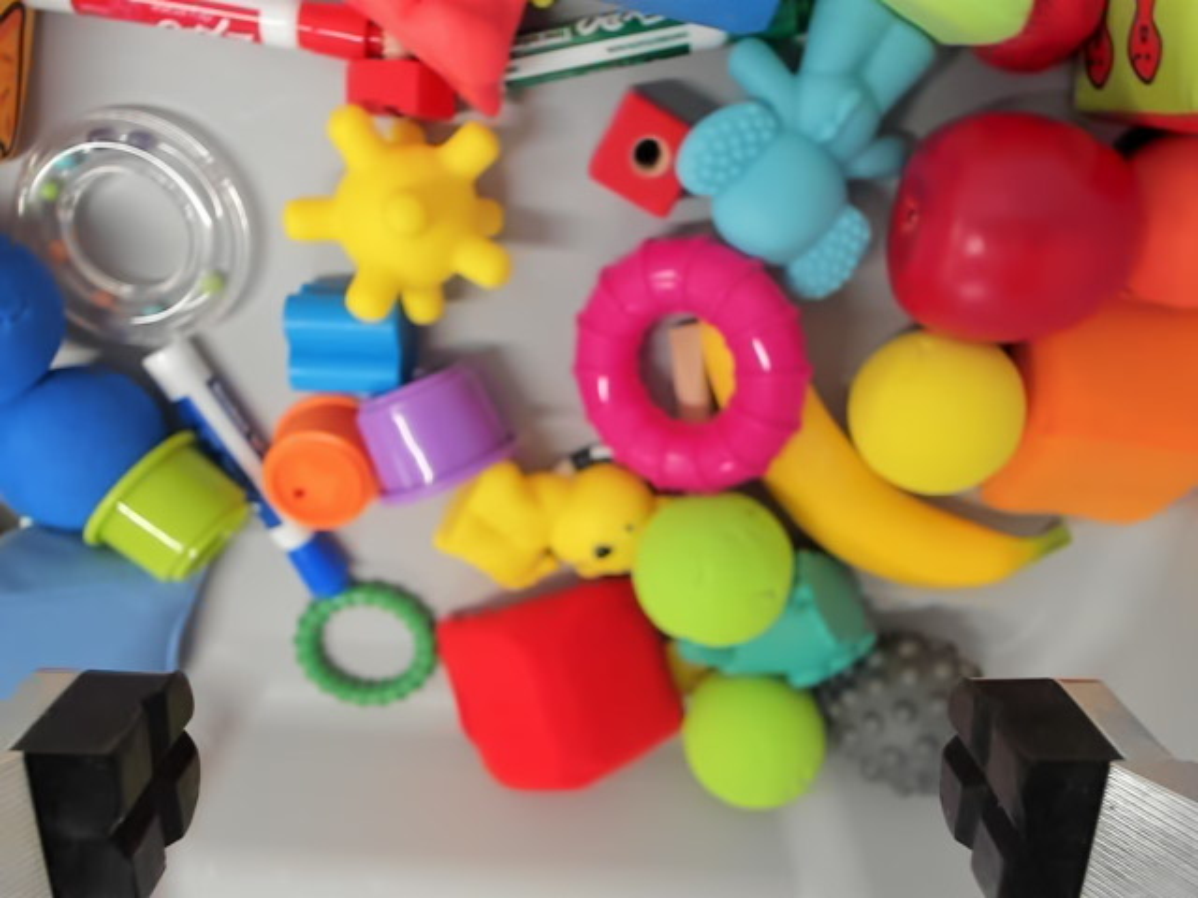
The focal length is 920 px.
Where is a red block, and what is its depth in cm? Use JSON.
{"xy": [562, 678], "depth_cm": 38.6}
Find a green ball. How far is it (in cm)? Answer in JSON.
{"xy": [755, 741], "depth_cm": 38.6}
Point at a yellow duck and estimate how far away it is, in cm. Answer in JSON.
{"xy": [553, 524], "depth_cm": 37.7}
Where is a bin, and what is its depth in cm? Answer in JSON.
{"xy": [375, 786], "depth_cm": 41.8}
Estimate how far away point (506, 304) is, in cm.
37.4
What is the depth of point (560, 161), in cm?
35.2
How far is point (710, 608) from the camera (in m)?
0.337
